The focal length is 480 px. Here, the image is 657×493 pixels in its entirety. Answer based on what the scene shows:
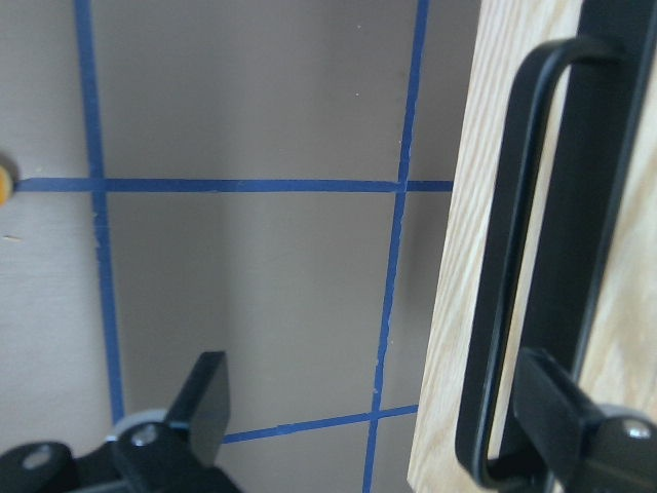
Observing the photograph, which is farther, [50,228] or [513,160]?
[50,228]

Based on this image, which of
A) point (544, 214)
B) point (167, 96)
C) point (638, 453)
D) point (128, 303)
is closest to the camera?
point (638, 453)

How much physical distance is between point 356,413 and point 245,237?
0.718ft

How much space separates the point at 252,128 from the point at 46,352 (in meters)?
0.23

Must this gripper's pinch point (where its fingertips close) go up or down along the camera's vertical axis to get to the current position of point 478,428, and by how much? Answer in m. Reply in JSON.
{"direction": "down", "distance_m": 0.023}

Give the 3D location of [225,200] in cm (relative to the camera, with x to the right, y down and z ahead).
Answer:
(-8.6, -3.4, 37.0)

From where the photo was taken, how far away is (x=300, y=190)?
0.39 metres

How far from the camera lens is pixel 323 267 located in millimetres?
416

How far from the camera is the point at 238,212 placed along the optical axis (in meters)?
0.38

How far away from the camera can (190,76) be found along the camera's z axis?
334 mm

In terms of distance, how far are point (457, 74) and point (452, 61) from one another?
0.01 meters

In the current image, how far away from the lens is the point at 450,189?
431 millimetres

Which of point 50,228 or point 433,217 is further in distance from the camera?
point 433,217

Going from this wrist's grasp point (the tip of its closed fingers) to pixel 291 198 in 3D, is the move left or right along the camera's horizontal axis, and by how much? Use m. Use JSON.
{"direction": "left", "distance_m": 0.048}

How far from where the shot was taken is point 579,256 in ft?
0.51

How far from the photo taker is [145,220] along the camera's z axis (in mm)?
356

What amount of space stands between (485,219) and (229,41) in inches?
9.05

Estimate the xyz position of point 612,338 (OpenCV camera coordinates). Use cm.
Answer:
(8.9, 3.0, 15.4)

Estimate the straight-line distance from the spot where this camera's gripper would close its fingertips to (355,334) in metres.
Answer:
0.29

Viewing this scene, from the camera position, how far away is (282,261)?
1.317 ft

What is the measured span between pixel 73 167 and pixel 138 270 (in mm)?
86

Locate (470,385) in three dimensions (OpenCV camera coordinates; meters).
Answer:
(0.046, 0.049, 0.166)

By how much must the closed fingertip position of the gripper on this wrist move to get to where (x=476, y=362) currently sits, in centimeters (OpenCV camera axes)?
(3.6, 0.1, 0.3)

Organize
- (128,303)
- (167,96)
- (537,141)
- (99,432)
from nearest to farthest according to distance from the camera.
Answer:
(537,141) < (167,96) < (128,303) < (99,432)

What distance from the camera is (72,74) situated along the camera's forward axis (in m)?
0.31

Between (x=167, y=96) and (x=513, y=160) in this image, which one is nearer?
(x=513, y=160)

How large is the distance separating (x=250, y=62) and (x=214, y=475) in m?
0.32
